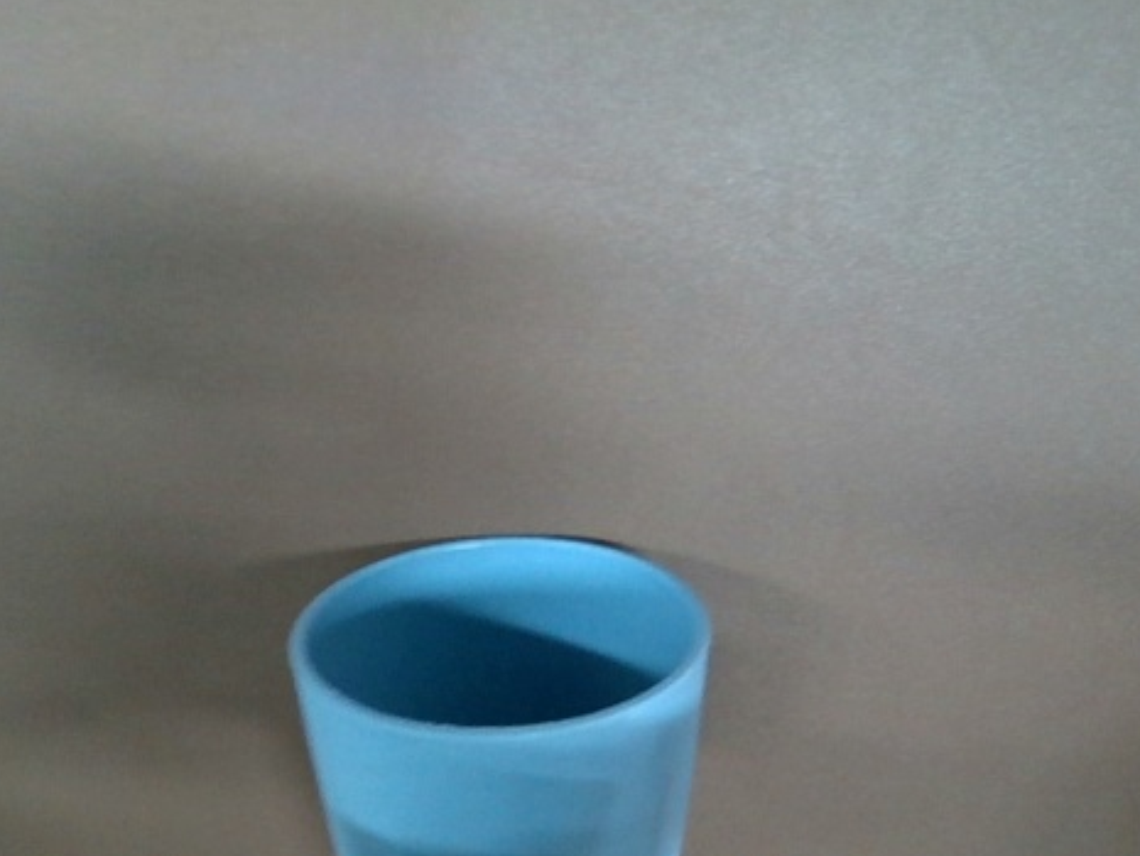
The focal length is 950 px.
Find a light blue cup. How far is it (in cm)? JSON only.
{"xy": [498, 687], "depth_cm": 22.5}
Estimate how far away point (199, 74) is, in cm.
18.3
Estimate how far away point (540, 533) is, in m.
0.21
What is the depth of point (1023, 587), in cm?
22.0
